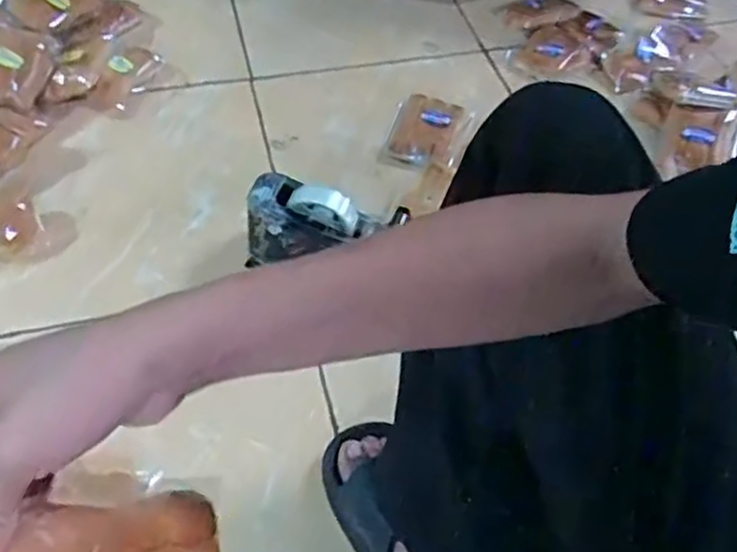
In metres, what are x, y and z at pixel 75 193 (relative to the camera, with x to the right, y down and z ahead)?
(-0.397, -0.113, 0.972)

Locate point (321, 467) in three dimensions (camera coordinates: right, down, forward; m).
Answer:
(-0.048, 0.195, 0.767)

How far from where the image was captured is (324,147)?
1.05m

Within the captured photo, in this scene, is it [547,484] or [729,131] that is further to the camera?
[729,131]

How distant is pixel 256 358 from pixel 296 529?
16.88 inches

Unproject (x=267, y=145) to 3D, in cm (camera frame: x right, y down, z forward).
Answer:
(-14.9, -19.3, 104.4)

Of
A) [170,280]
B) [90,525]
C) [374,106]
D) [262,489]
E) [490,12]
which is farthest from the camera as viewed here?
[490,12]

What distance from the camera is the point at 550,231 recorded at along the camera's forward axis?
365mm

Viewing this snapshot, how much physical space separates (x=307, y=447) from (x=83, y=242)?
0.40 m

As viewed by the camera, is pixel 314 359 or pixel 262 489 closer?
pixel 314 359

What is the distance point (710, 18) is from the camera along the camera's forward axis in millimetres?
1299

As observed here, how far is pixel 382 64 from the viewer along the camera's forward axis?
3.939ft

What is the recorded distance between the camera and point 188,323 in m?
0.33

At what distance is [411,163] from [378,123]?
0.283 ft

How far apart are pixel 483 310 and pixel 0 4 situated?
1029mm

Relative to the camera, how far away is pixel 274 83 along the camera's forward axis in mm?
1139

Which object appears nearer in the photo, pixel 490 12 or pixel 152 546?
pixel 152 546

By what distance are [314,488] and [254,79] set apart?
669 millimetres

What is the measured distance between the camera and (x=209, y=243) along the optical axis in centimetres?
90.3

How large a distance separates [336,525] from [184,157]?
1.810ft

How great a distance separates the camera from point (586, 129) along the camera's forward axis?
1.623 feet

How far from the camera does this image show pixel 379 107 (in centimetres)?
110.3

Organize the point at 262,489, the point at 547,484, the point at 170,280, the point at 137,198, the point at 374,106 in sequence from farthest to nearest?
1. the point at 374,106
2. the point at 137,198
3. the point at 170,280
4. the point at 262,489
5. the point at 547,484
